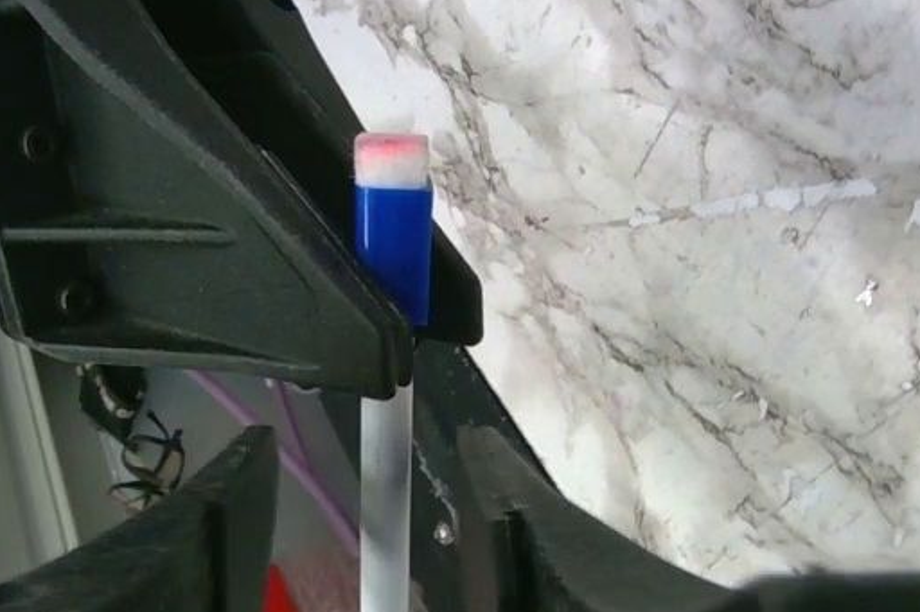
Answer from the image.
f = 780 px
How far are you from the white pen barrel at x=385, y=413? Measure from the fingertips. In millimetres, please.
13
